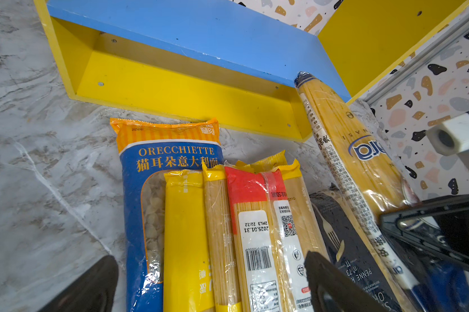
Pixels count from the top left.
How far in front of the tool tip does the Orecchiette bag seen at (x=156, y=148) sit along the gripper's axis, ignoring sideways offset?
The axial distance from the jaws to the Orecchiette bag seen at (x=156, y=148) is 189 millimeters.

does the blue board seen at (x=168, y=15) fall within 510 millimeters of gripper tips
Answer yes or no.
yes

Tell me the sideways distance I'd have to cover to line up with the Orecchiette bag seen at (x=156, y=148).
In the left-right direction, the Orecchiette bag seen at (x=156, y=148) is displaced from the claw by 77 millimeters to the left.

